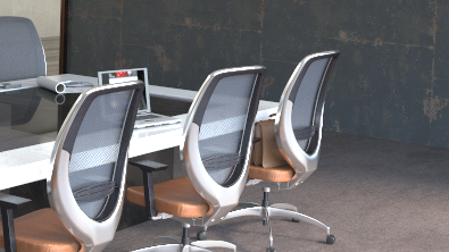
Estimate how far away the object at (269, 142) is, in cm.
602.4
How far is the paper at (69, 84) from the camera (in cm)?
680.5
